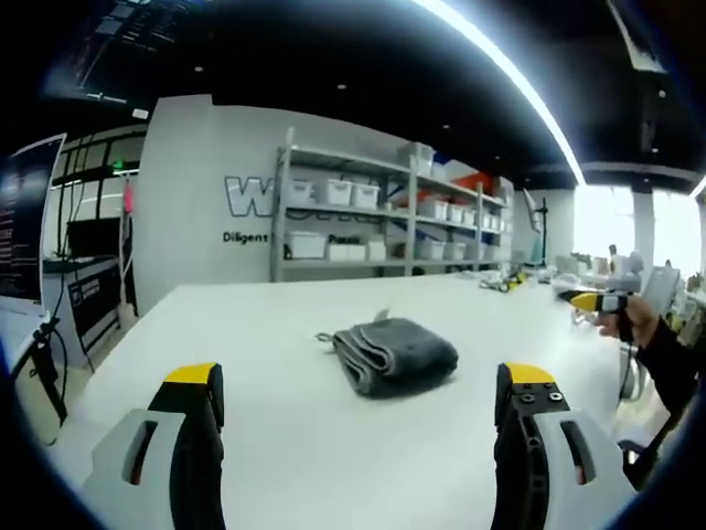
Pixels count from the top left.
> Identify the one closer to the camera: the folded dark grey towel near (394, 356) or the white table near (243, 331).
Looks like the folded dark grey towel.
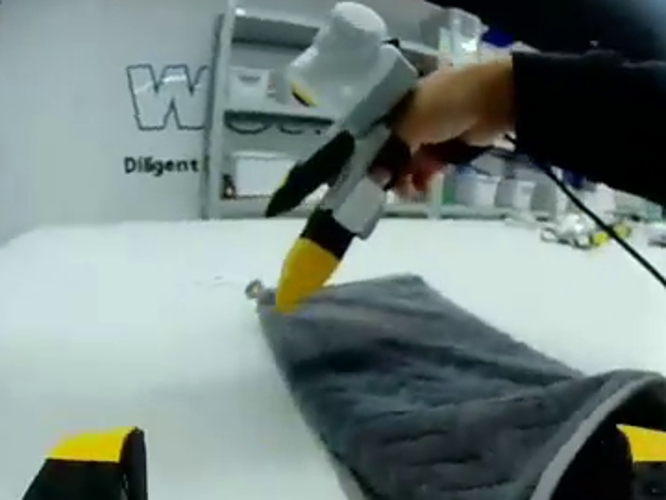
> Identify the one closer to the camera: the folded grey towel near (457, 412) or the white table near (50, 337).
Looks like the folded grey towel.
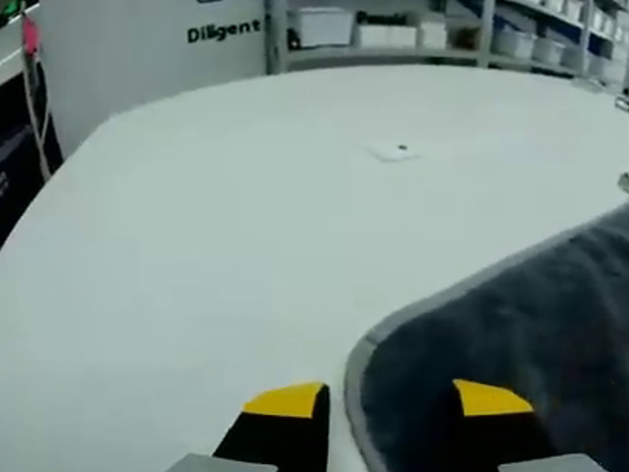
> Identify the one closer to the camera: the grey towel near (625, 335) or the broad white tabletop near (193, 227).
Looks like the grey towel.
